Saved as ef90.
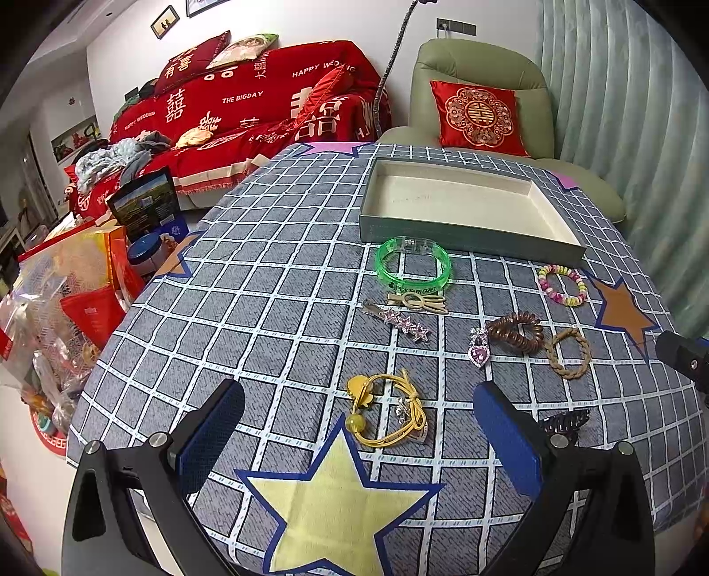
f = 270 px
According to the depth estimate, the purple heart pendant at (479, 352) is 20 cm from the camera.
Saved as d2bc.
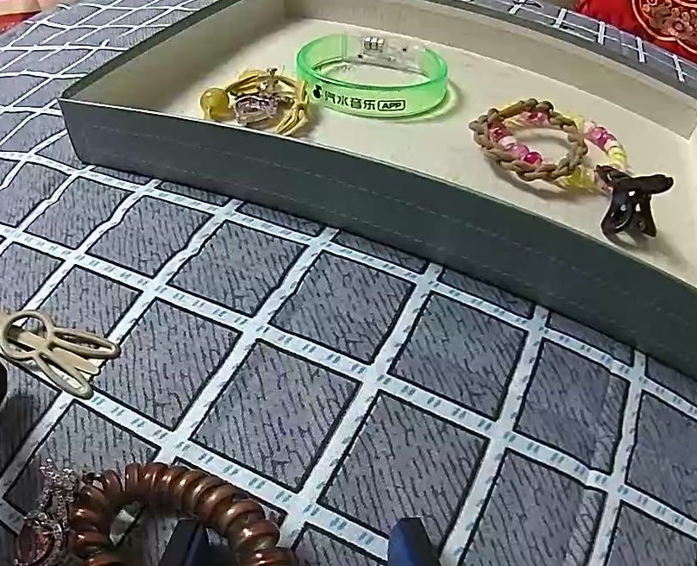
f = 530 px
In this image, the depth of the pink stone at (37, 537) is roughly 10 cm.
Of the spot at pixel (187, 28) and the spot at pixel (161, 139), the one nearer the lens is the spot at pixel (161, 139).
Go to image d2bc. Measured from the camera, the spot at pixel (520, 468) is 13 cm away.
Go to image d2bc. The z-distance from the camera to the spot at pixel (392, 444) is 14 cm.
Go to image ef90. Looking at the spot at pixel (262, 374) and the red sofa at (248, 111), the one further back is the red sofa at (248, 111).
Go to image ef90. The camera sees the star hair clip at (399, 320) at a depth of 23 cm.
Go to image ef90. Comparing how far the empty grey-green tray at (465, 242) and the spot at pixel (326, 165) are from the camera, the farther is the spot at pixel (326, 165).
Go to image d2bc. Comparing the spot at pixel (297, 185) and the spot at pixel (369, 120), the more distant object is the spot at pixel (369, 120).
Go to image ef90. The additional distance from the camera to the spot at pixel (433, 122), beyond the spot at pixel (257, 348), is 79 cm.
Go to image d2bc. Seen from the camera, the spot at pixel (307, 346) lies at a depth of 16 cm.
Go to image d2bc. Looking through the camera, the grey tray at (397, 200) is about 17 cm away.
